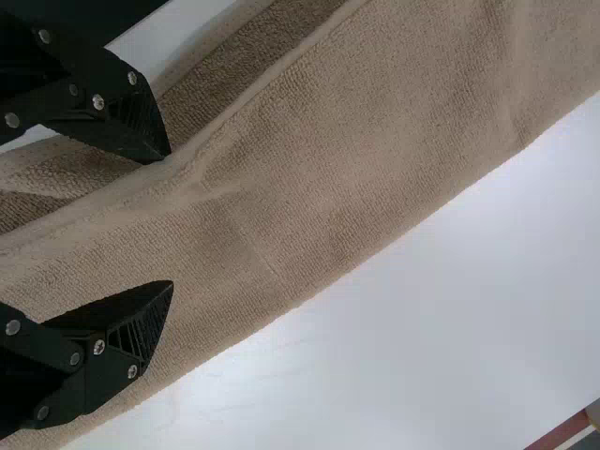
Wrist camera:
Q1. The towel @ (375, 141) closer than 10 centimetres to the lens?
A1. No

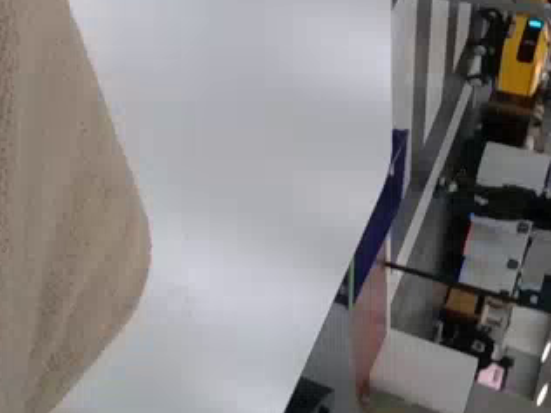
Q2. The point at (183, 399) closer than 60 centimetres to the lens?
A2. Yes

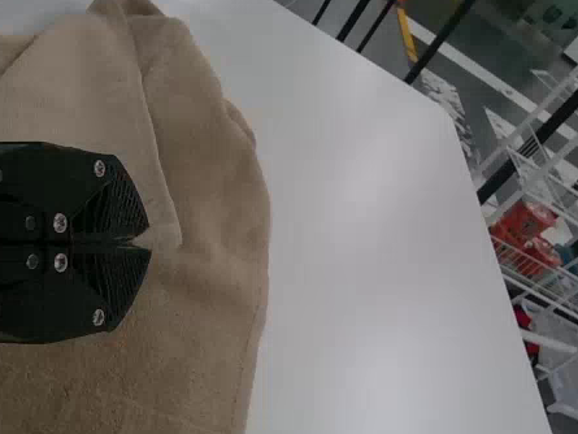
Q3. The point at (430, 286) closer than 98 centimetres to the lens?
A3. Yes

